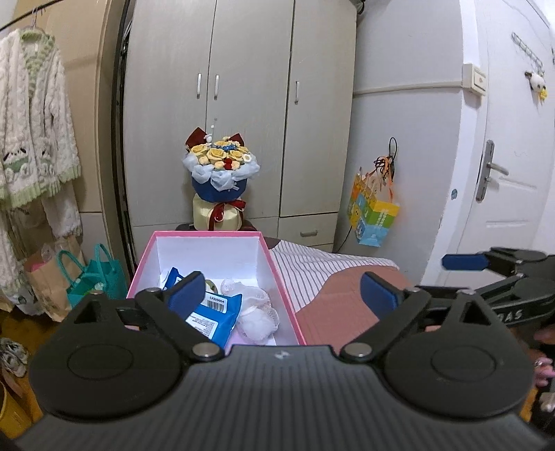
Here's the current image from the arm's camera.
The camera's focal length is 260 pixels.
farther target (the spot at (x=472, y=281), the spot at (x=288, y=221)) = The spot at (x=288, y=221).
distance from camera to the spot at (x=318, y=316) = 17.2 inches.
the spot at (x=422, y=343) z distance from camera = 2.2 inches.
the spot at (x=389, y=252) behind the spot at (x=92, y=380) (depth) = 38.1 inches.
range to the spot at (x=375, y=118) = 42.7 inches.
